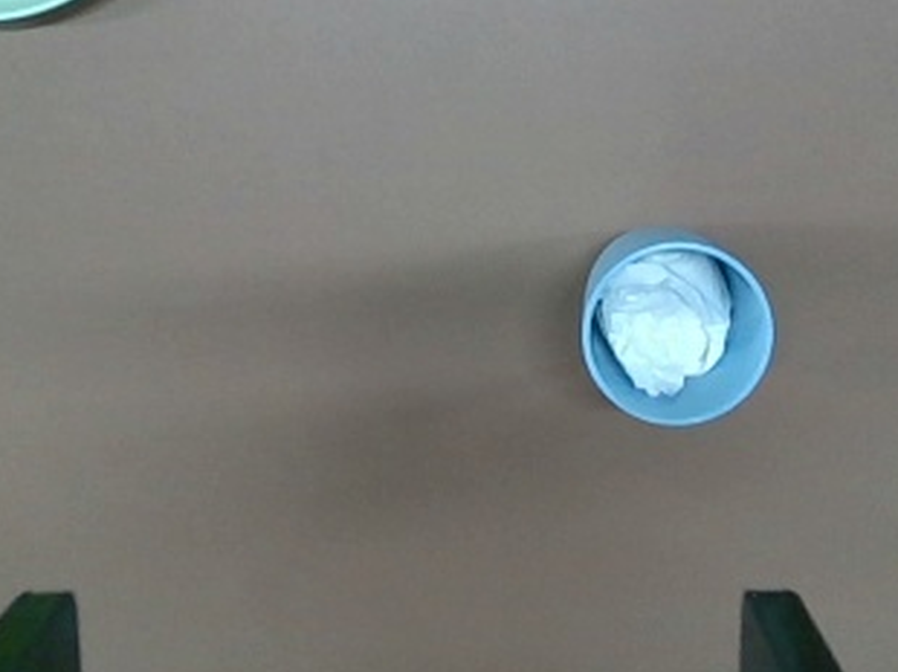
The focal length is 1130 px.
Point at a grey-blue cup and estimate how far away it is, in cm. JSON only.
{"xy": [711, 395], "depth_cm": 49.1}
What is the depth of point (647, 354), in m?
0.505
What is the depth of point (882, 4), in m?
0.551
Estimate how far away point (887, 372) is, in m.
0.576
